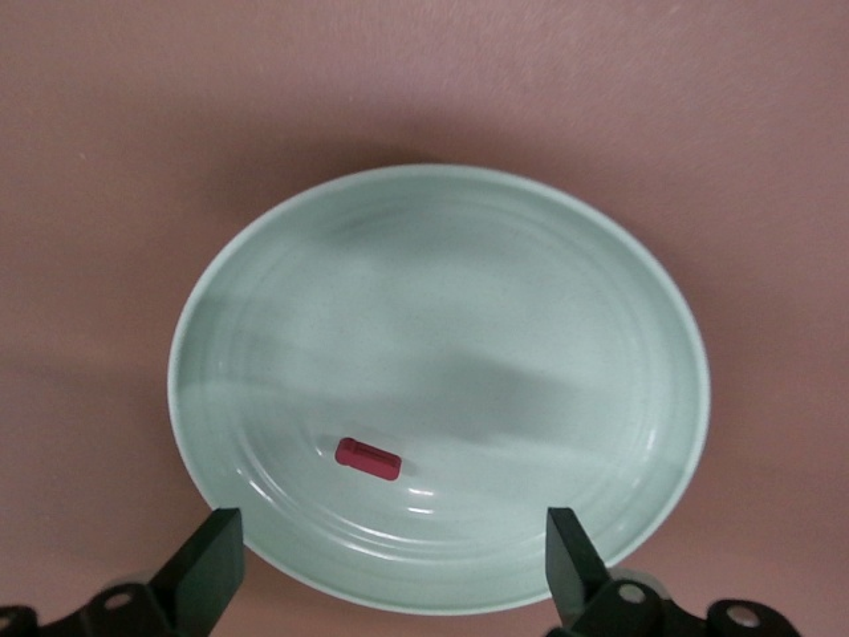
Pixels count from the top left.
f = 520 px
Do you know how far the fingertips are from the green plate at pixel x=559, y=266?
The gap is 10.3 centimetres.

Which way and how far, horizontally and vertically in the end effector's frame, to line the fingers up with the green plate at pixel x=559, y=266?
Move the gripper 5.7 centimetres to the right and 8.1 centimetres up.

